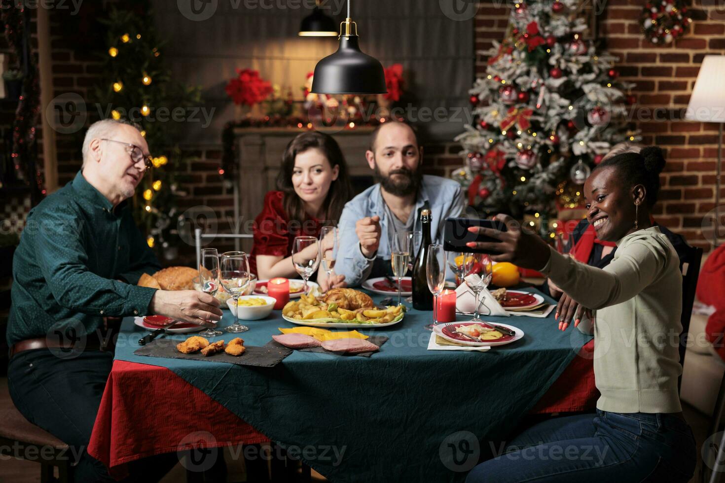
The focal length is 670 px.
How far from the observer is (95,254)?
90.7 inches

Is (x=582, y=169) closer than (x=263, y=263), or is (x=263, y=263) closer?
(x=263, y=263)

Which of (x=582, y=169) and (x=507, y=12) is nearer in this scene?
(x=582, y=169)

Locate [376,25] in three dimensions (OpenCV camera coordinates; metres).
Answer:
(0.12, -1.81, 5.65)

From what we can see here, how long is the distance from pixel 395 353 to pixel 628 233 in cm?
63

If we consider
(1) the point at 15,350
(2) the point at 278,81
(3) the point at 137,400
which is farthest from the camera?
(2) the point at 278,81

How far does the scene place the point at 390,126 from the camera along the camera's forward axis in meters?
2.76

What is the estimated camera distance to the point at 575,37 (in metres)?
4.46

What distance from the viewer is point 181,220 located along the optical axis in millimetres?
5176

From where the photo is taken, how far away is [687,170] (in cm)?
529

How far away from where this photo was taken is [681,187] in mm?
5297

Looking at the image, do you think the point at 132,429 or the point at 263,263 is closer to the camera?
the point at 132,429

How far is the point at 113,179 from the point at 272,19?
361cm

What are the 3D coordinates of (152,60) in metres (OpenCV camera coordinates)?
(-1.55, -1.34, 4.97)

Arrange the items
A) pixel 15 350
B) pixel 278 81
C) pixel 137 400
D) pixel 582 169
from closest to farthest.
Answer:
pixel 137 400, pixel 15 350, pixel 582 169, pixel 278 81

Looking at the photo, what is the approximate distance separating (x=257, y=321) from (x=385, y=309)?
38 cm

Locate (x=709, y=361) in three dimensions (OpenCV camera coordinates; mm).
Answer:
(1507, 520, 2930)

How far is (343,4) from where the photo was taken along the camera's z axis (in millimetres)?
5668

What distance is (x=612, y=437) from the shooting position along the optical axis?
62.1 inches

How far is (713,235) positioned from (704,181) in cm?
44

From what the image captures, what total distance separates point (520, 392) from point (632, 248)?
51cm

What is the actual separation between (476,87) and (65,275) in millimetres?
3514

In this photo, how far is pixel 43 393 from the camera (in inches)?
77.6
